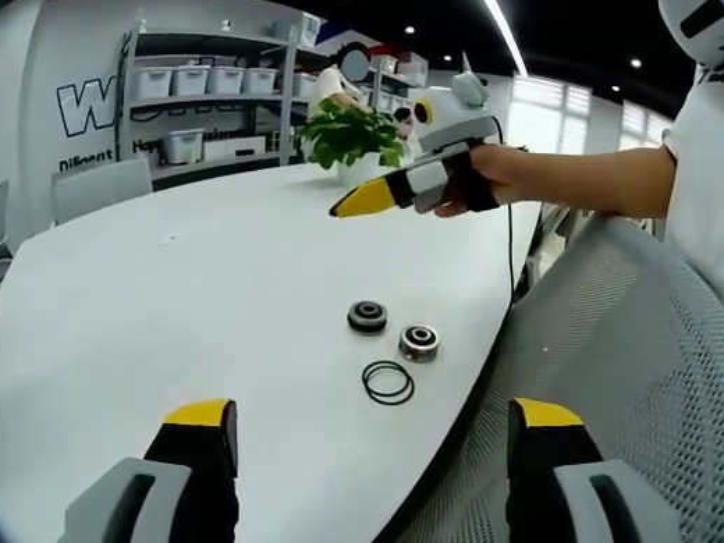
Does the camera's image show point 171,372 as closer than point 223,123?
Yes

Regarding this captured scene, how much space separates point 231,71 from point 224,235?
82.68 inches

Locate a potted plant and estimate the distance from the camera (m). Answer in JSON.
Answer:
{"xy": [350, 132], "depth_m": 0.870}

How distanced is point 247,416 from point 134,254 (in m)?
0.450

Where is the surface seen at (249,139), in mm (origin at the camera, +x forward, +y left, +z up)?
(2420, 1063, 1216)

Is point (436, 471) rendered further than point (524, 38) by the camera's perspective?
No

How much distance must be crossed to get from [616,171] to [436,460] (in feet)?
1.103

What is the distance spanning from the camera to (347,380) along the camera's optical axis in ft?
0.834

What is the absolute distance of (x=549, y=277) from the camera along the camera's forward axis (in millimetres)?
332

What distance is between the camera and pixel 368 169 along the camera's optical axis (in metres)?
0.952

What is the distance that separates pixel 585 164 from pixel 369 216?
1.652ft

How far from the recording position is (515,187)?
267mm

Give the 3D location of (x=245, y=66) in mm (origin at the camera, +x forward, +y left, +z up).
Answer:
(2298, 1228, 2072)

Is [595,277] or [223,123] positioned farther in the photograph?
[223,123]

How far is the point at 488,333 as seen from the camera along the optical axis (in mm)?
321

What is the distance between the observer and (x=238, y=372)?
0.817 feet

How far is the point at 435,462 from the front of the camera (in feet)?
0.624

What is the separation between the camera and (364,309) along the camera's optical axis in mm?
323
